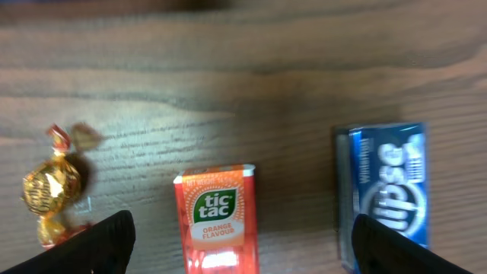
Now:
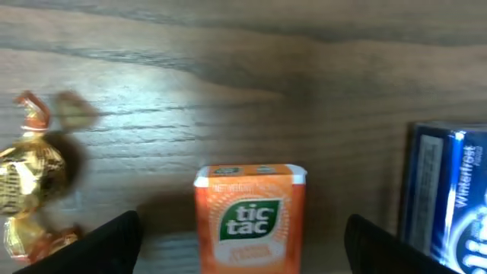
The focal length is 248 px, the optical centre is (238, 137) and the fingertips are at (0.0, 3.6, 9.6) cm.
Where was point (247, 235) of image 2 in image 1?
[214, 217]
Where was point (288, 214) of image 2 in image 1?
[243, 199]
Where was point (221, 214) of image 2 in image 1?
[194, 202]
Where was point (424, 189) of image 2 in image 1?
[343, 174]
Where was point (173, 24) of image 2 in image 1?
[153, 71]
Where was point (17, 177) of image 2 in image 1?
[48, 185]
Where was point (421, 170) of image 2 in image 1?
[340, 160]
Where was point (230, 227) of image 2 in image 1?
[201, 212]
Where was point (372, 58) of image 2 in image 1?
[298, 82]
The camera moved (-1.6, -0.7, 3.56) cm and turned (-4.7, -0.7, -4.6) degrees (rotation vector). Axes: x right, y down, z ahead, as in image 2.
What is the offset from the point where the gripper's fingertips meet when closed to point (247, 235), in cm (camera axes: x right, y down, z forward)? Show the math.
Match in image 1: (214, 217)
Lens distortion: small
Corrected for the turn = (214, 217) rotated by (4.7, 0.7, 4.6) degrees = (212, 193)
Shift in y = 193 - 235 = -42 px
Pixels from centre = 193 - 137 = 56 px
Depth = (focal length * move down - pixels from centre * move ahead) / shift = (248 * (-0.7) - 56 * 3.56) / (-42) = (-173.6 - 199.36) / (-42) = -372.96 / (-42) = 8.9 cm
Right of the camera = (x - centre x) * depth / focal length = (247 - 238) * 8.9 / 248 = 0.3 cm
Down from the camera = (y - centre y) * depth / focal length = (235 - 137) * 8.9 / 248 = 3.5 cm
Offset = (right, down, depth) - fingertips = (0.3, 3.5, 8.9) - (0.0, 3.6, 9.6) = (0.3, -0.1, -0.7) cm
Between the fingers? yes
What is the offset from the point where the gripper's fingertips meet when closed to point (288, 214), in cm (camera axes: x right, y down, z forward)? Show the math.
Match in image 1: (243, 199)
Lens distortion: small
Corrected for the turn = (243, 199) rotated by (4.7, 0.7, 4.6) degrees = (242, 178)
Shift in x = 242 - 288 = -46 px
Pixels from centre = 242 - 238 = 4 px
Depth = (focal length * move right - pixels from centre * move ahead) / shift = (248 * (-1.6) - 4 * 3.56) / (-46) = (-396.8 - 14.24) / (-46) = -411.04 / (-46) = 8.9 cm
Right of the camera = (x - centre x) * depth / focal length = (288 - 238) * 8.9 / 248 = 1.8 cm
Down from the camera = (y - centre y) * depth / focal length = (214 - 137) * 8.9 / 248 = 2.8 cm
Offset = (right, down, depth) - fingertips = (1.8, 2.8, 8.9) - (0.0, 3.6, 9.6) = (1.8, -0.8, -0.7) cm
Between the fingers? maybe
